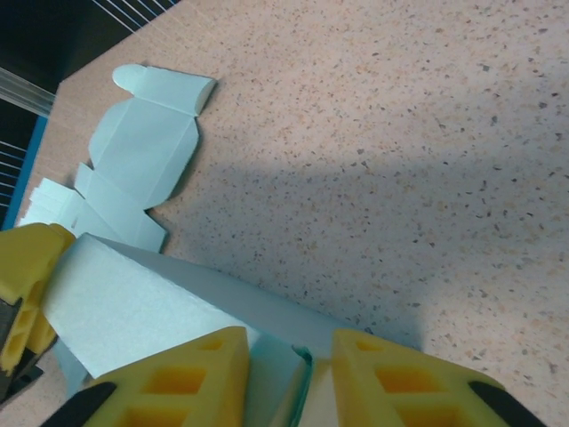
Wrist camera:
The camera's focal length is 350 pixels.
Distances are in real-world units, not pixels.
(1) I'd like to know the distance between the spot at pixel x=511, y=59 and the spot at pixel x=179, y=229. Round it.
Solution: 26 cm
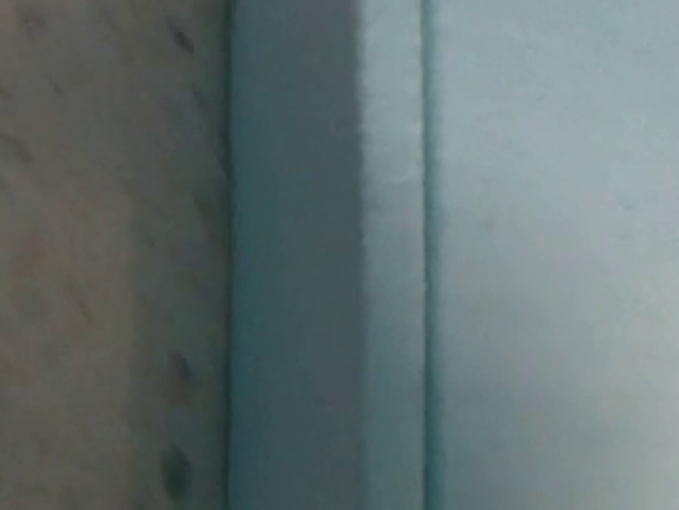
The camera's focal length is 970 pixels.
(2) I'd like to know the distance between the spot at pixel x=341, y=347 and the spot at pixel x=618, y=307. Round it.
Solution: 3 cm
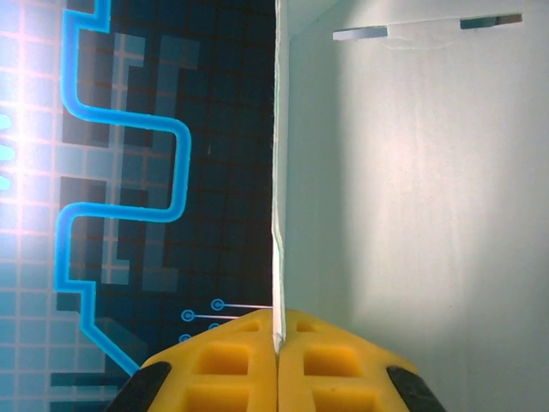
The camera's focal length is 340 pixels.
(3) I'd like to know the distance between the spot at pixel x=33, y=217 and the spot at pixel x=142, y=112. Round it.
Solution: 19 cm
